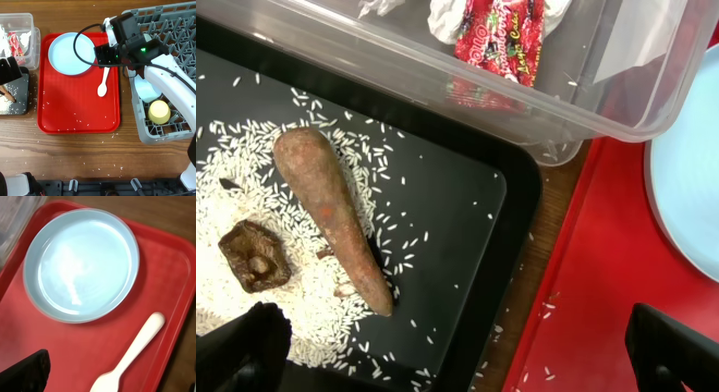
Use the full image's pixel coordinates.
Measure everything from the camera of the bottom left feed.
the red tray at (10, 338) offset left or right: Left by 0.183 m
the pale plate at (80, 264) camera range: 0.290 m
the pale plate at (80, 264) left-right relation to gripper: Left
